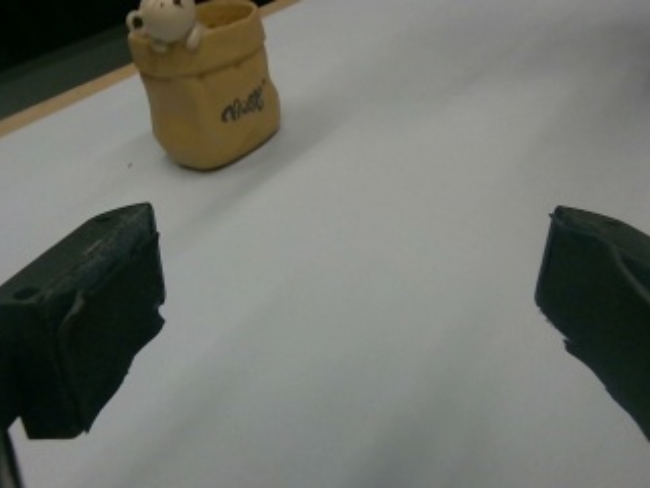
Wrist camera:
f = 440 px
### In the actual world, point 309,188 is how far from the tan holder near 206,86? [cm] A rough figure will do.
8

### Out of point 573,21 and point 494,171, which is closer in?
point 494,171

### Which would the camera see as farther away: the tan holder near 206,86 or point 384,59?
point 384,59

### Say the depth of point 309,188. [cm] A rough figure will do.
25

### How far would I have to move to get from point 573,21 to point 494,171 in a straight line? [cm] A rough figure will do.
25

